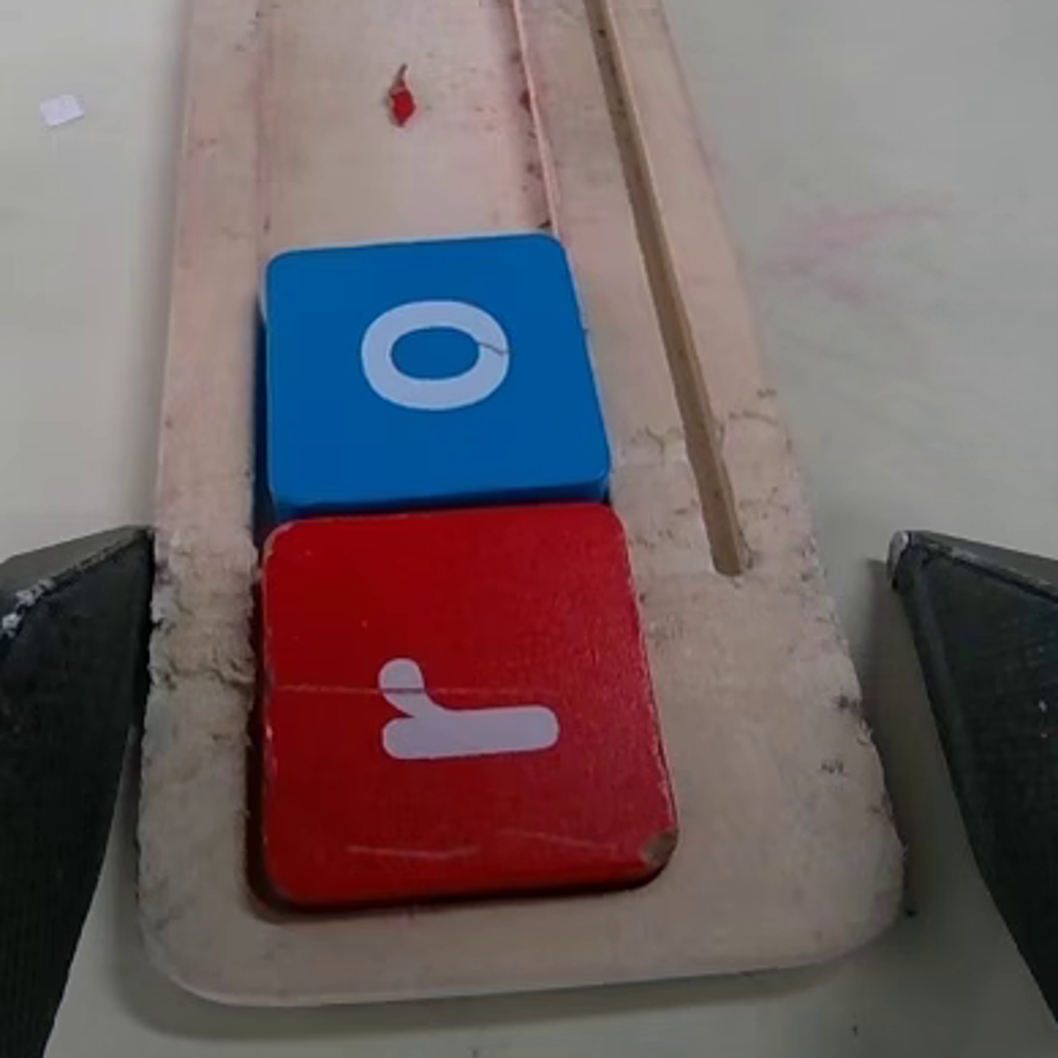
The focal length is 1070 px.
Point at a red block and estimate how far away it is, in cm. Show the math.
Pixel: (458, 705)
Edges: (261, 717), (652, 692)
Apparent size = sqrt((652 - 261)**2 + (717 - 692)**2) = 392 px
Actual size ~ 3.0 cm
Distance = focal length * actual size / apparent size = 1070 * 3.0 / 392 = 8.2 cm
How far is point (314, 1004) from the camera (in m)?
0.078
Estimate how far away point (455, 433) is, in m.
0.092
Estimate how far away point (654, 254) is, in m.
0.112
